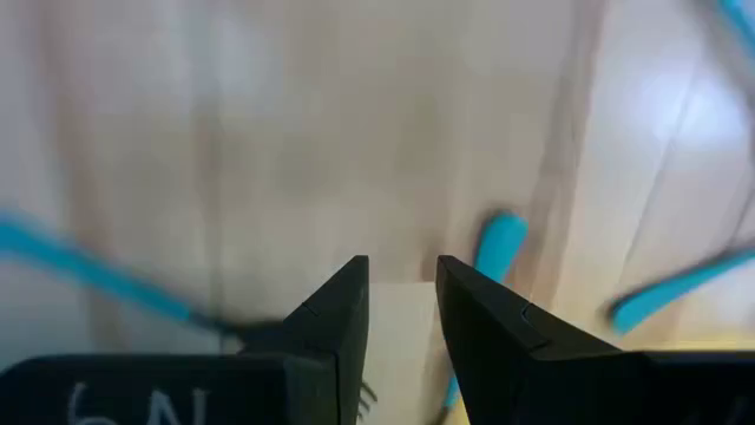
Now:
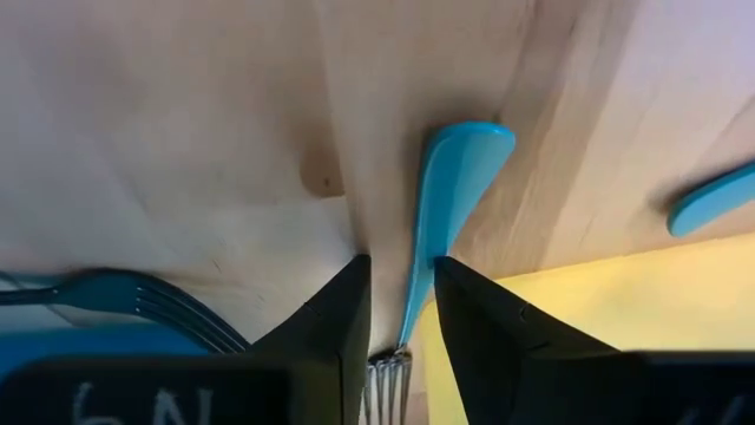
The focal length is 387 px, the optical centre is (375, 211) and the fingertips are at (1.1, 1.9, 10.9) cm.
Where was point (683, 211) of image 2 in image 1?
[620, 311]
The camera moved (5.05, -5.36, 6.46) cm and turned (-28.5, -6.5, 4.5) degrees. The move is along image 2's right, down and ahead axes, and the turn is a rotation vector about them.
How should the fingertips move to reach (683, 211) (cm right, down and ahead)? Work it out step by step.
Match in image 1: (620, 311)
Lens distortion: small
Without the rotation = (620, 311) rotated by (28.5, 6.5, -4.5) degrees = (690, 91)
Parallax in y = 91 - 211 = -120 px
Pixels from centre = 91 - 211 = -120 px
Depth = (focal length · move down - pixels from centre · move ahead) / parallax = (387 · (-5.36) - (-120) · 6.46) / (-120) = (-2074.32 - (-775.2)) / (-120) = -1299.12 / (-120) = 10.8 cm
Right of the camera = (x - centre x) · depth / focal length = (683 - 375) · 10.8 / 387 = 8.6 cm
Down from the camera = (y - centre y) · depth / focal length = (211 - 211) · 10.8 / 387 = 0.0 cm
From the fingertips = (right, down, depth) - fingertips = (8.6, 0.0, 10.8) - (1.1, 1.9, 10.9) = (7.5, -1.9, -0.1) cm
Would the fingertips close on that exact spot? no
